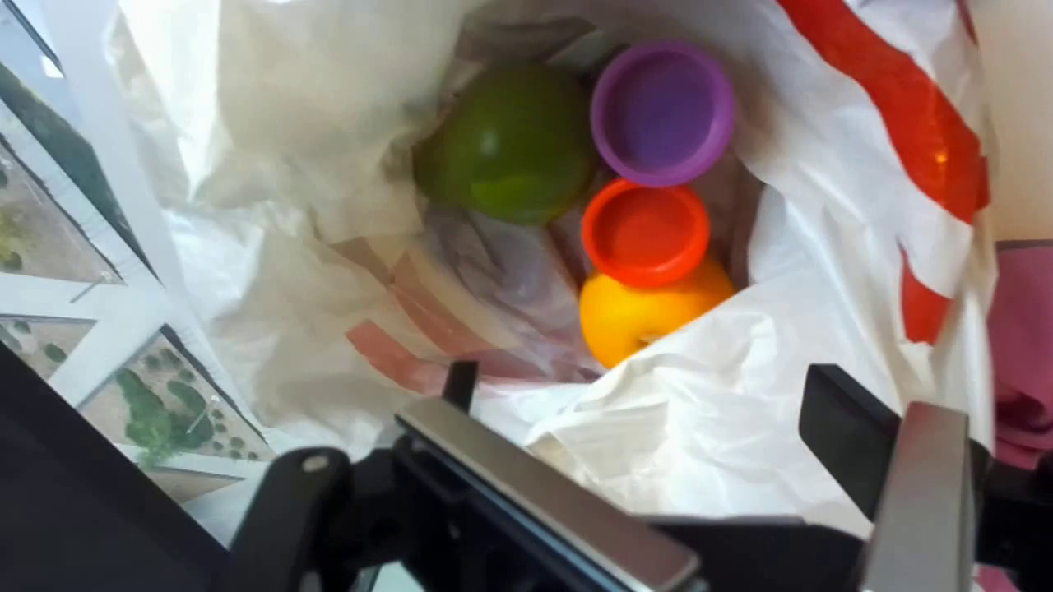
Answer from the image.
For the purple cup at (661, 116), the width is 5 cm.
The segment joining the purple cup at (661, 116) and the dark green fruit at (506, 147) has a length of 6 cm.
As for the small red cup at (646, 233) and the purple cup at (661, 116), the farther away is the small red cup.
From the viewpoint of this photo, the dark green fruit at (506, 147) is 23 cm away.
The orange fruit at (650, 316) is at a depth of 27 cm.
